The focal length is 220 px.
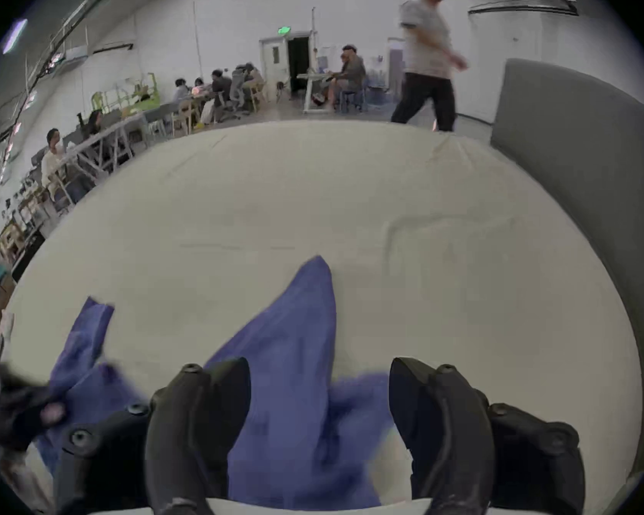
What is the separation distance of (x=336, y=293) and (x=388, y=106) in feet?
19.211

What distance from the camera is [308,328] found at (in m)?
0.202

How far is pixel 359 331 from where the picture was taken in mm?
207

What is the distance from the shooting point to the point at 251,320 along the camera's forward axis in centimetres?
21.4

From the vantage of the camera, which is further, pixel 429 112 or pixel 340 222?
pixel 429 112

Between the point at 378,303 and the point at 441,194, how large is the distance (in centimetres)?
30.3

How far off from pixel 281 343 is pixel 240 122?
435.0cm

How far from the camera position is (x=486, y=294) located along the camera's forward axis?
0.229m

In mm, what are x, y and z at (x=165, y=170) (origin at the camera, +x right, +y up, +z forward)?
(-518, 296, 569)

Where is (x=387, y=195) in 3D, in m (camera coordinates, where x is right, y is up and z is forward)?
(0.121, 0.115, 0.383)

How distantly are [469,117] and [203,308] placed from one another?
26.580 feet

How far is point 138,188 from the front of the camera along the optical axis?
49.9cm

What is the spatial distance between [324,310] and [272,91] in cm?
700.8

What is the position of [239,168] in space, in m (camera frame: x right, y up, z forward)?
(-0.206, 0.225, 0.496)

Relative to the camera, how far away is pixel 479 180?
1.514ft

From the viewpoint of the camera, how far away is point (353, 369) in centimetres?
18.1

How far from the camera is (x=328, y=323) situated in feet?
0.672

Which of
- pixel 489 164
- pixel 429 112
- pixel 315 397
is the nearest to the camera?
pixel 315 397

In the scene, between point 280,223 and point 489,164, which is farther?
point 489,164

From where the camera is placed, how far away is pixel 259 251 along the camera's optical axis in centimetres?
28.8

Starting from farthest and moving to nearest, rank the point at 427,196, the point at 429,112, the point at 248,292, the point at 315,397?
1. the point at 429,112
2. the point at 427,196
3. the point at 248,292
4. the point at 315,397

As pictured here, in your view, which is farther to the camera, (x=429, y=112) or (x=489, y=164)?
(x=429, y=112)

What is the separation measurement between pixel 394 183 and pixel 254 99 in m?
5.044
